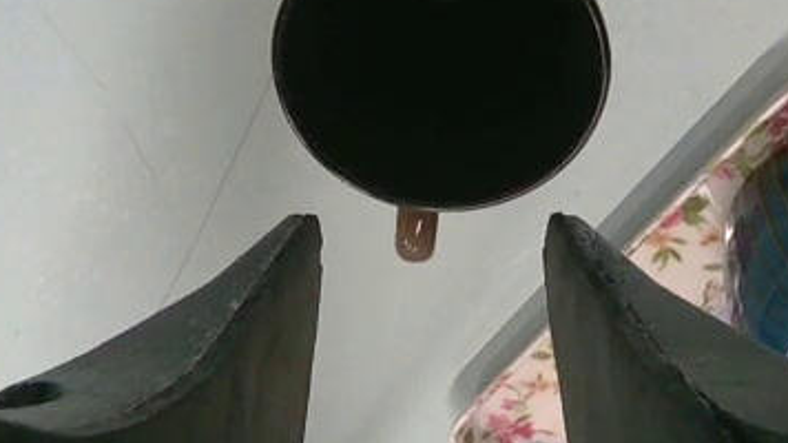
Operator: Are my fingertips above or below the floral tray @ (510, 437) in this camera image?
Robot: above
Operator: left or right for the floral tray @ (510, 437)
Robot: right
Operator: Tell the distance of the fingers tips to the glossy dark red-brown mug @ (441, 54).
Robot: 9.3 centimetres
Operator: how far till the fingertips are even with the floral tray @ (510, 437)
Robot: 4.3 centimetres
